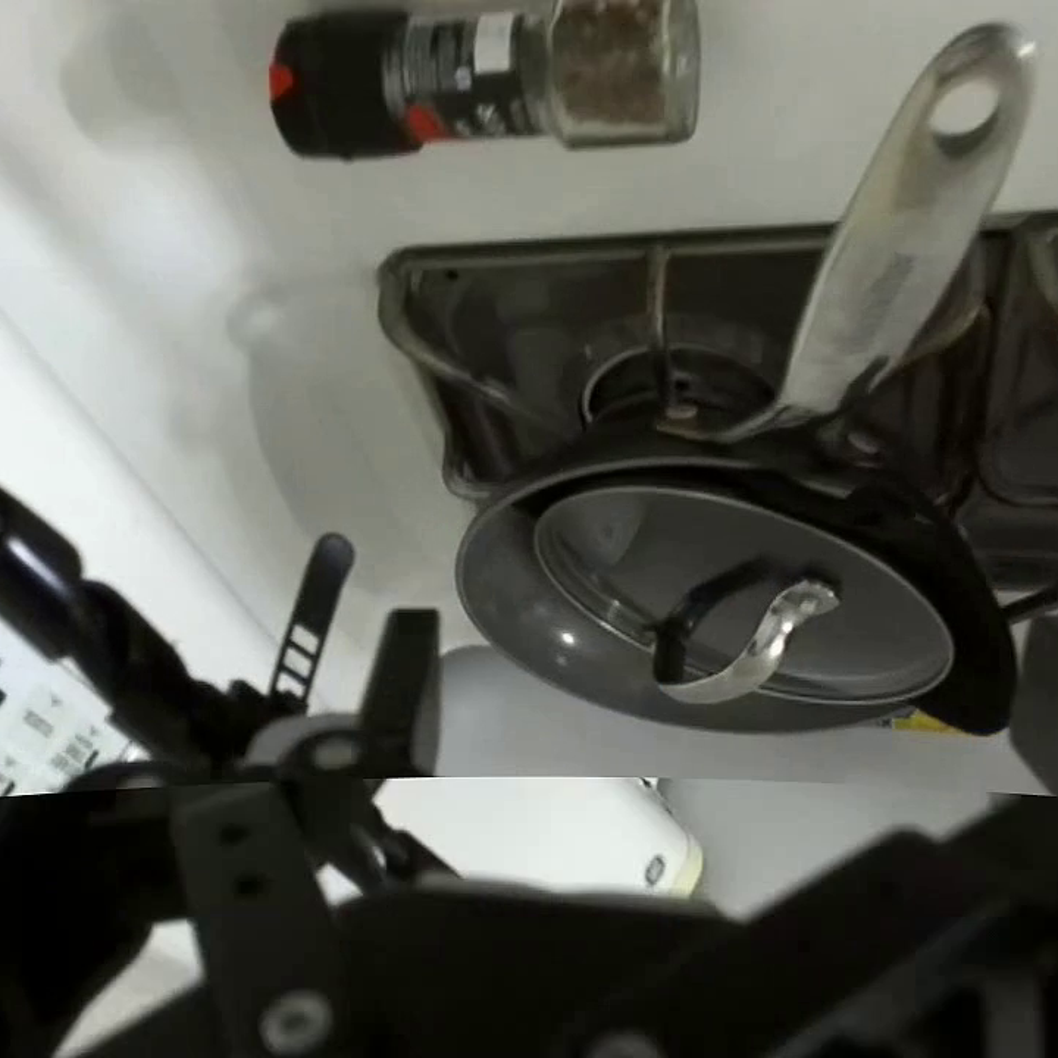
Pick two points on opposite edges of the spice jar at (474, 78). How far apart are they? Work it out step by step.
Physical span: about 12.1 cm
Edges: (271, 89), (698, 67)
Span in the image = sqrt((698 - 271)^2 + (89 - 67)^2) = 428 px
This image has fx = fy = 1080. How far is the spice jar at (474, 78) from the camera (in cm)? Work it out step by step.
Distance = focal length * physical span / span in the image = 1080 * 12.1 / 428 = 30.5 cm
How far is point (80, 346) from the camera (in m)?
0.423
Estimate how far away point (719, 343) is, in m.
0.406
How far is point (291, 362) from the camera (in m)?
0.454
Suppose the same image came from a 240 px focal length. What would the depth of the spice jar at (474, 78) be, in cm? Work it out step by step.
Distance = focal length * physical span / span in the image = 240 * 12.1 / 428 = 6.8 cm
